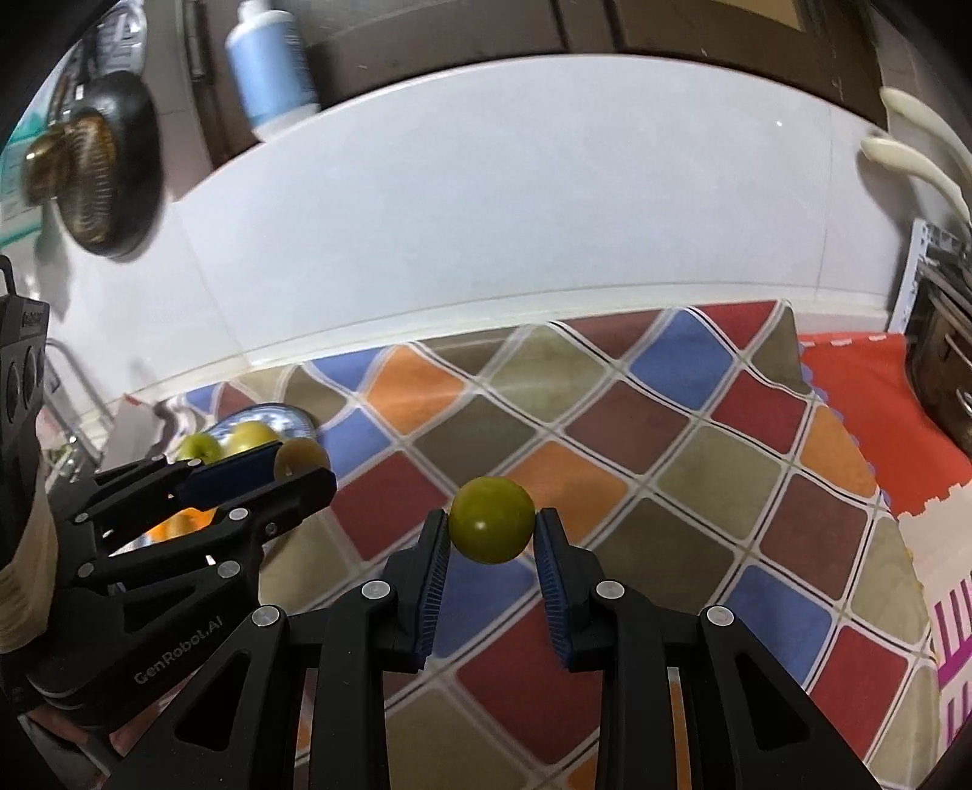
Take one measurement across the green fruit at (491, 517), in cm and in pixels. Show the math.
Physical size ≈ 2.7 cm
Edges: (491, 477), (491, 563)
Size in pixels = 563 − 477 = 86 px
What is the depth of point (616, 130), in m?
0.19
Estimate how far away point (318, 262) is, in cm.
27.1
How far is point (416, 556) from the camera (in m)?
0.09
